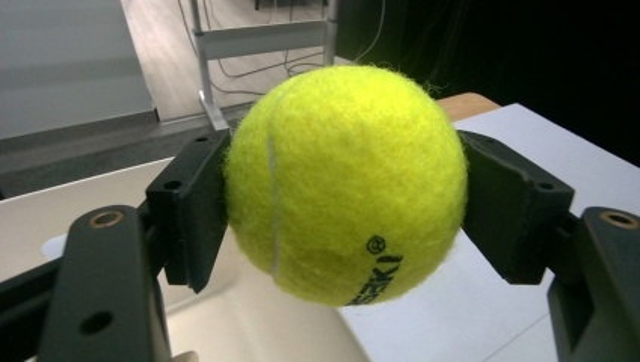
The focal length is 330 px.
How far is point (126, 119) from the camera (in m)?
1.597
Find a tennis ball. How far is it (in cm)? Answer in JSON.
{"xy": [344, 163], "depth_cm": 7.6}
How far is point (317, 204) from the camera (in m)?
0.078
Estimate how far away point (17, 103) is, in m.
1.369
